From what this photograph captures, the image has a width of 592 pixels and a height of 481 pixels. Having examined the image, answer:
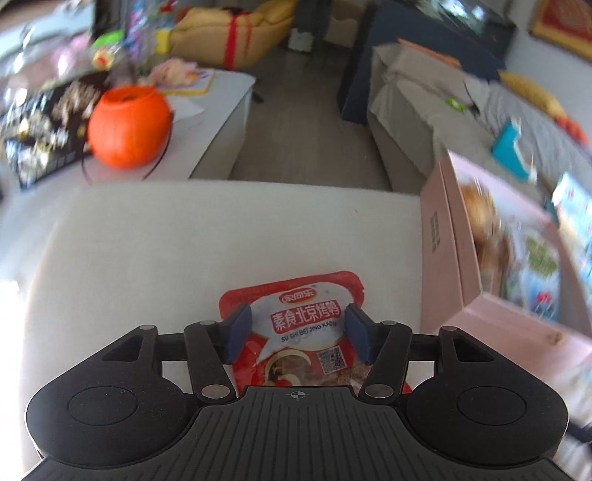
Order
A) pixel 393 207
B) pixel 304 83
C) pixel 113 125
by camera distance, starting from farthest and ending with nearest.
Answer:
pixel 304 83 → pixel 113 125 → pixel 393 207

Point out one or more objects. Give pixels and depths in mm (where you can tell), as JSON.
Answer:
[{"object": "white table", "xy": [185, 241], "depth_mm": 194}, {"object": "dark box", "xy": [41, 137]}, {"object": "orange pumpkin-shaped pot", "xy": [130, 126], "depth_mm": 327}, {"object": "red snack pouch", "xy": [296, 333], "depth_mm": 131}]

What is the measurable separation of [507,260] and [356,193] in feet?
0.54

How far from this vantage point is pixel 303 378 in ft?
0.39

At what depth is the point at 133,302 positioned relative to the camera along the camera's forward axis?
0.507 ft

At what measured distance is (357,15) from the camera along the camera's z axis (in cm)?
186.7

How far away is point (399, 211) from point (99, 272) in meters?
0.28

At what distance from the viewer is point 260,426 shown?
49 mm

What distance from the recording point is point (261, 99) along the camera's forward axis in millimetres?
1616

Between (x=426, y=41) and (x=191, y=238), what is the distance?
175.9cm

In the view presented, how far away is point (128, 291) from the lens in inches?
6.23

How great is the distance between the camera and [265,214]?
9.02 inches

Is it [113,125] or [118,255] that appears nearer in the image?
[118,255]

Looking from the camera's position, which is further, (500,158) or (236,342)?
(500,158)

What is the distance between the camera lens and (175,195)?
8.72 inches

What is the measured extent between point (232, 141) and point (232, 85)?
0.650ft

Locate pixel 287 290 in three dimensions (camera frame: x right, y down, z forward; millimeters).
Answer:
(-5, 25, 146)

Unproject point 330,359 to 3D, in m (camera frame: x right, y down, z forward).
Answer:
(0.016, 0.055, 0.125)
